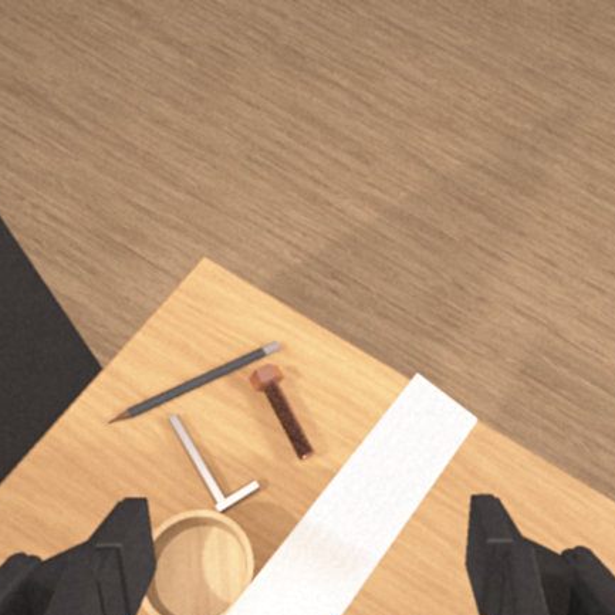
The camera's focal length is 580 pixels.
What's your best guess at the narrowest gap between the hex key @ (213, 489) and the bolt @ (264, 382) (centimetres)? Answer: 2.9cm
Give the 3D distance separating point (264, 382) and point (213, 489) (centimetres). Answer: 7.3cm
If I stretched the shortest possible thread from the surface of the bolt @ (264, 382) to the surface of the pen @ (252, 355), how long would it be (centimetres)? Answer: 1.1cm
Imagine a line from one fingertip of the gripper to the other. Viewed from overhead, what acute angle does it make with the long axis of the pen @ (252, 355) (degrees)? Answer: 30 degrees
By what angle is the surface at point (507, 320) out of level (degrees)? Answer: 0 degrees
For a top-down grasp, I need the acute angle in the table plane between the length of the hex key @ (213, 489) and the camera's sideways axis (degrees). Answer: 58 degrees
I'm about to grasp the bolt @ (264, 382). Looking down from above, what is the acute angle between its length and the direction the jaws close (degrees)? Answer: 61 degrees
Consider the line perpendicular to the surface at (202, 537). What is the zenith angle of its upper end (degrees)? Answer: 0 degrees
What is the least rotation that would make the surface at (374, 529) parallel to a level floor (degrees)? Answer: 0 degrees
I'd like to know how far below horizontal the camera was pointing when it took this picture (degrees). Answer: 62 degrees
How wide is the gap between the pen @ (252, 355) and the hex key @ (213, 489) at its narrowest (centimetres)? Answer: 1.1cm
